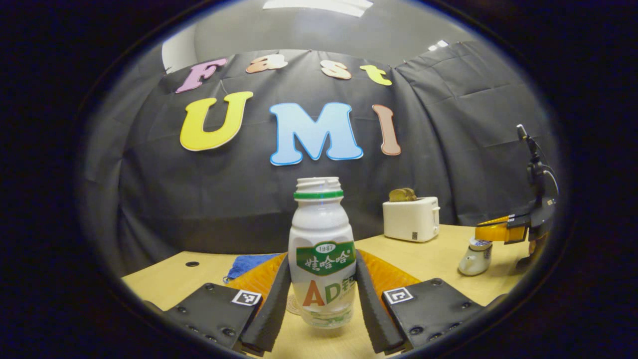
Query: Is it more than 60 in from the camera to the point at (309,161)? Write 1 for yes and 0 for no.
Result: 0
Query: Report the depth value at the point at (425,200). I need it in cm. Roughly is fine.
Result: 50 cm
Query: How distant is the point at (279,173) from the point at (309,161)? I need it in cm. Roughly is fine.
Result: 12 cm
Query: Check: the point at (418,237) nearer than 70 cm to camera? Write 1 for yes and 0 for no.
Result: 1
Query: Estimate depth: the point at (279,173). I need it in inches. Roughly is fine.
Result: 22 in
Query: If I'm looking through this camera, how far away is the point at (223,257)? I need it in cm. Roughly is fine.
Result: 48 cm
